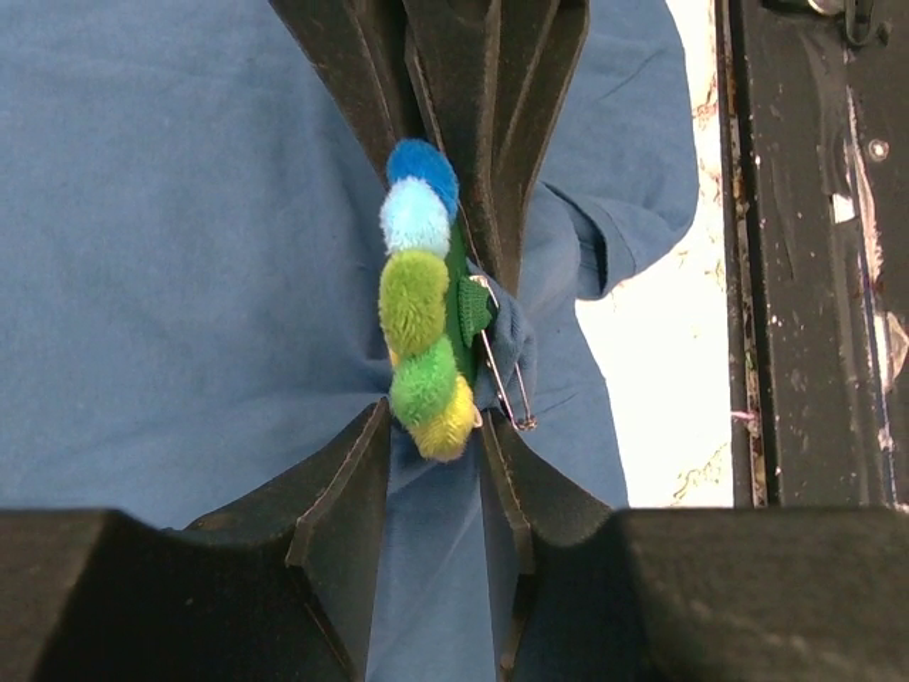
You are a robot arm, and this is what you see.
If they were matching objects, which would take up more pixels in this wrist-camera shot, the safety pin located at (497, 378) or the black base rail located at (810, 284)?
the safety pin

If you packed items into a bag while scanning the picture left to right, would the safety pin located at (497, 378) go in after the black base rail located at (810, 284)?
no

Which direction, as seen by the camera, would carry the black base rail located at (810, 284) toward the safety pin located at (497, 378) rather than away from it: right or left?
left

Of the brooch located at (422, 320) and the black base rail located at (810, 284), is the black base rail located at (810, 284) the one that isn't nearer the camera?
yes

